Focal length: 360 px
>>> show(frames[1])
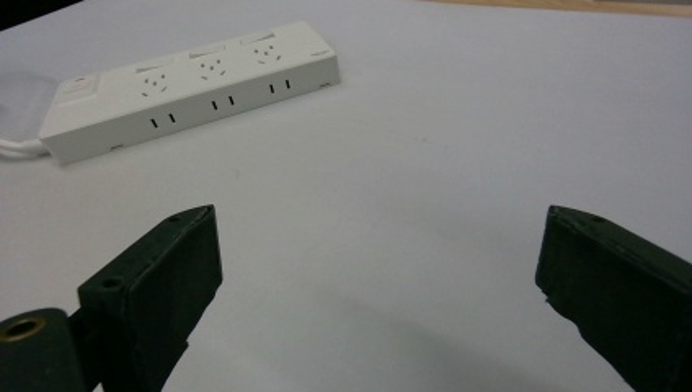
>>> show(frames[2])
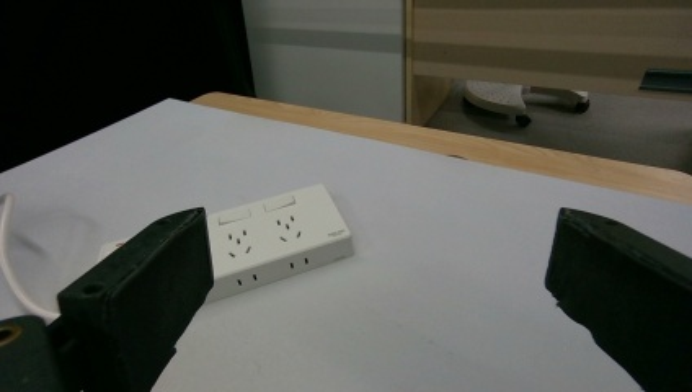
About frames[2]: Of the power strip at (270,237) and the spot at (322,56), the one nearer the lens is the power strip at (270,237).
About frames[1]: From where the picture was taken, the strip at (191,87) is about twenty-six centimetres away.
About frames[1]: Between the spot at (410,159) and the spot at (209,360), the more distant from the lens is the spot at (410,159).
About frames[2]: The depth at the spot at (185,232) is eight centimetres.
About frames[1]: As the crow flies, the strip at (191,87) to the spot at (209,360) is nineteen centimetres.
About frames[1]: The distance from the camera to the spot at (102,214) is twenty-one centimetres.
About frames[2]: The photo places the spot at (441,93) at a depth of one hundred ninety-two centimetres.
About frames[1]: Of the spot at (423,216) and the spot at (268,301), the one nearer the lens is the spot at (268,301).
